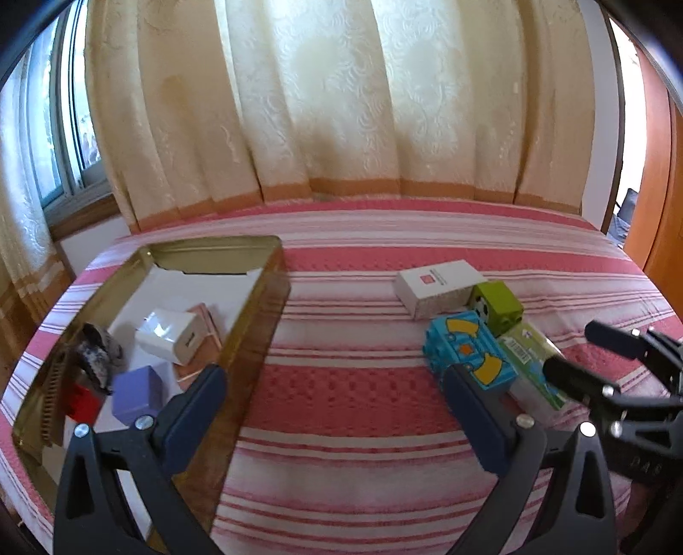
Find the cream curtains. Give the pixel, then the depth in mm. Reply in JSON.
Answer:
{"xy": [342, 107], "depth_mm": 332}

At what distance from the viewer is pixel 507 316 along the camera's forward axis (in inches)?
6.67

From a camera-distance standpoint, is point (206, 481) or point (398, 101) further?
point (398, 101)

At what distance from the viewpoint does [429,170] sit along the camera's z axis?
0.408m

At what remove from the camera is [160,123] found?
305mm

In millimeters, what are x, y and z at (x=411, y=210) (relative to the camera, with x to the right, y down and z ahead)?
(126, -132, 395)

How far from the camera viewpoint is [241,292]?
0.800ft

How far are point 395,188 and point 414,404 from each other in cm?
38.0

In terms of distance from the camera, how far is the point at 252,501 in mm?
107

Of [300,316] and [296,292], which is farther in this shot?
[296,292]

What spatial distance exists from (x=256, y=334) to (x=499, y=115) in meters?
0.516

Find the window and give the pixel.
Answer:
[64, 128]

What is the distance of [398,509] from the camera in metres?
0.101

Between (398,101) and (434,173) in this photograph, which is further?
(434,173)

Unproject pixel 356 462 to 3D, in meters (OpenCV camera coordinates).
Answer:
(0.013, 0.098, 0.127)

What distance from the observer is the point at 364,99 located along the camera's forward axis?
1.028 feet

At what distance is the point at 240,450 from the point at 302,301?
5.63 inches

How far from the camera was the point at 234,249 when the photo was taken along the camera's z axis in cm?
24.8

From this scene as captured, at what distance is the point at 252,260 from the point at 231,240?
3.0 cm
